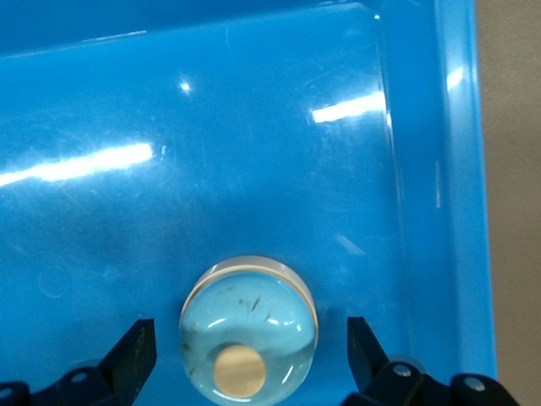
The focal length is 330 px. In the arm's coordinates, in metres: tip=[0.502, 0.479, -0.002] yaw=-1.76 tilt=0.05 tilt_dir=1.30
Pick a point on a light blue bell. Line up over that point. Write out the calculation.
Light blue bell: at (254, 305)
Spot straight below the gripper: (251, 323)
Error right in the image ~ 0.006 m
Error up in the image ~ 0.023 m
Image right, in the arm's axes = (cos(yaw), sin(yaw)) = (cos(-1.76), sin(-1.76)) = (-0.188, -0.982)
Image up, in the arm's axes = (-sin(yaw), cos(yaw)) = (0.982, -0.188)
Move = error right * image right + error up * image up = 0.006 * (-0.188, -0.982) + 0.023 * (0.982, -0.188) = (0.021, -0.010) m
New position = tip + move = (0.502, 0.479) + (0.021, -0.010) = (0.523, 0.469) m
Length of the move = sqrt(0.021**2 + (-0.010)**2) = 0.023 m
Lined up before the move (within 0.02 m)? 0.023 >= 0.02, so no
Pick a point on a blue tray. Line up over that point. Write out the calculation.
Blue tray: at (461, 169)
Spot straight below the gripper: (251, 323)
Error right in the image ~ 0.084 m
Error up in the image ~ 0.076 m
Image right, in the arm's axes = (cos(yaw), sin(yaw)) = (cos(-1.76), sin(-1.76)) = (-0.188, -0.982)
Image up, in the arm's axes = (-sin(yaw), cos(yaw)) = (0.982, -0.188)
Move = error right * image right + error up * image up = 0.084 * (-0.188, -0.982) + 0.076 * (0.982, -0.188) = (0.059, -0.097) m
New position = tip + move = (0.502, 0.479) + (0.059, -0.097) = (0.561, 0.382) m
Length of the move = sqrt(0.059**2 + (-0.097)**2) = 0.114 m
Lined up before the move (within 0.02 m)? 0.114 >= 0.02, so no
